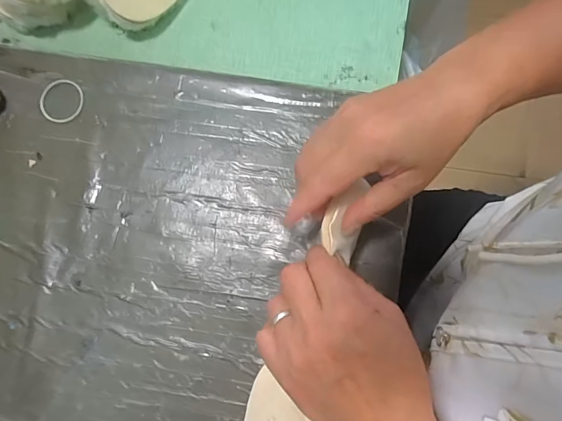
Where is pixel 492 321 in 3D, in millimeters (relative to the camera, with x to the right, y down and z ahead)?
(122, 64, 229)

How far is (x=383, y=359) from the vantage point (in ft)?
0.724

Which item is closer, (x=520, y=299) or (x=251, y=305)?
(x=520, y=299)

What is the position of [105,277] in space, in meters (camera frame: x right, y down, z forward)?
(-0.159, 0.061, 0.360)

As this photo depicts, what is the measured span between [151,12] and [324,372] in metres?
0.389

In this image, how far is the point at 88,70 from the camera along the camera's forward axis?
1.249 ft

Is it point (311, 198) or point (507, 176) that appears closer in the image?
point (311, 198)

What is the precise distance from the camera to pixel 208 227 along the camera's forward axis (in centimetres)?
36.0

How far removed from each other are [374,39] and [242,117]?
0.178 metres

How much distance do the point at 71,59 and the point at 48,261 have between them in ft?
0.635

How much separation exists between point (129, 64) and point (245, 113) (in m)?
0.123

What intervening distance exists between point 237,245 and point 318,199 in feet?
0.399

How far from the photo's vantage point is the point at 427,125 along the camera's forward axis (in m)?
0.239

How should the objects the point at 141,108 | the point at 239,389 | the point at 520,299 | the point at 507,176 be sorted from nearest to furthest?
the point at 520,299 < the point at 239,389 < the point at 141,108 < the point at 507,176

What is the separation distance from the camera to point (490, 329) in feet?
0.748

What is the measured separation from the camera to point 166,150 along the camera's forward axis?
374 millimetres

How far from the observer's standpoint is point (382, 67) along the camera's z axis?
42.2 centimetres

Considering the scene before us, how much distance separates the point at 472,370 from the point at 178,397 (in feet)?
0.779

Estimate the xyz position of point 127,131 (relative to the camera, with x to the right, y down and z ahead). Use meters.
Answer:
(-0.145, -0.075, 0.376)

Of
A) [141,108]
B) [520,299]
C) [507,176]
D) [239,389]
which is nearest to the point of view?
[520,299]

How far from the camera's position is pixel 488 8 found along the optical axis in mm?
1183

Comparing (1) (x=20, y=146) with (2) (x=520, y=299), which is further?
(1) (x=20, y=146)

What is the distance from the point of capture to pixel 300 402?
0.240 m
